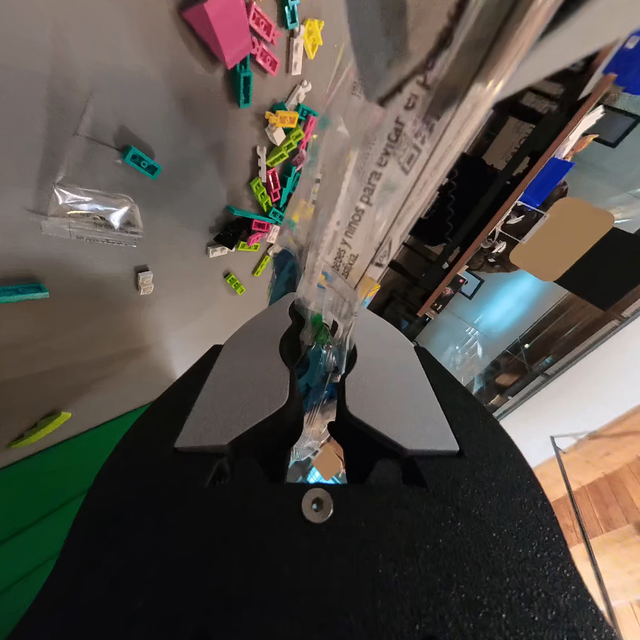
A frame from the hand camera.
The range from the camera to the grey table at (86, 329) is 0.170 meters.
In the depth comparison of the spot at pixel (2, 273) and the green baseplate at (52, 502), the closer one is the spot at pixel (2, 273).
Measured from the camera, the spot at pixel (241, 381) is 0.079 meters away.
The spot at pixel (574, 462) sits 3.162 meters from the camera.
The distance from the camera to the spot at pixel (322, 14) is 0.158 meters.
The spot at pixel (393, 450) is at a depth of 0.063 meters.
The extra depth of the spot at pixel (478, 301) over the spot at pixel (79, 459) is 3.231 meters.
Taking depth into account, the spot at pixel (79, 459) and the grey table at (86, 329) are 0.115 meters apart.
